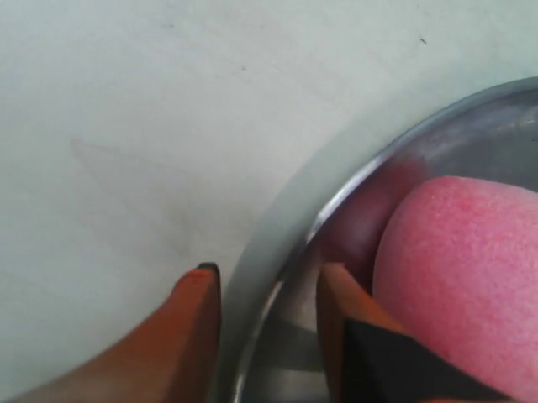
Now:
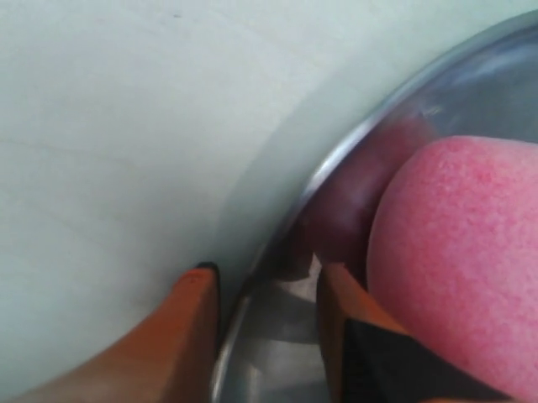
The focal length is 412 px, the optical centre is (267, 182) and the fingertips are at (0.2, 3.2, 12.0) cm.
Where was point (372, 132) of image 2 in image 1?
[381, 167]
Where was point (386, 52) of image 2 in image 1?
[399, 105]
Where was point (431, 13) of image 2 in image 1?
[437, 77]
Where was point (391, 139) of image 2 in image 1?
[397, 176]
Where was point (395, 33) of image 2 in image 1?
[408, 90]
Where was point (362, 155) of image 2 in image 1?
[372, 187]
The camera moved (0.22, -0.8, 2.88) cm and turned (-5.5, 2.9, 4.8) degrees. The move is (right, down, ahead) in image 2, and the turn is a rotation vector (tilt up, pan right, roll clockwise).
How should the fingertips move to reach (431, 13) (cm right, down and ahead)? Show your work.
In image 1: (437, 77)
Lens distortion: small
Without the rotation = (437, 77) rotated by (5.5, -2.9, -4.8) degrees = (407, 23)
Disparity in x = 407 - 431 = -24 px
Pixels from centre = 407 - 267 = 140 px
Depth = (focal length * move right - pixels from centre * move ahead) / disparity = (412 * 0.22 - 140 * 2.88) / (-24) = (90.64 - 403.2) / (-24) = -312.56 / (-24) = 13.0 cm
Right of the camera = (x - centre x) * depth / focal length = (431 - 267) * 13.0 / 412 = 5.2 cm
Down from the camera = (y - centre y) * depth / focal length = (13 - 182) * 13.0 / 412 = -5.3 cm
Offset = (right, down, depth) - fingertips = (5.2, -5.3, 13.0) - (0.2, 3.2, 12.0) = (5.0, -8.5, 1.0) cm
Between the fingers? no
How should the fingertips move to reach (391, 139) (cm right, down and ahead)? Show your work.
In image 1: (397, 176)
Lens distortion: small
Without the rotation = (397, 176) rotated by (5.5, -2.9, -4.8) degrees = (373, 127)
Disparity in x = 373 - 391 = -18 px
Pixels from centre = 373 - 267 = 106 px
Depth = (focal length * move right - pixels from centre * move ahead) / disparity = (412 * 0.22 - 106 * 2.88) / (-18) = (90.64 - 305.28) / (-18) = -214.64 / (-18) = 11.9 cm
Right of the camera = (x - centre x) * depth / focal length = (391 - 267) * 11.9 / 412 = 3.6 cm
Down from the camera = (y - centre y) * depth / focal length = (139 - 182) * 11.9 / 412 = -1.2 cm
Offset = (right, down, depth) - fingertips = (3.6, -1.2, 11.9) - (0.2, 3.2, 12.0) = (3.4, -4.4, -0.1) cm
Between the fingers? no
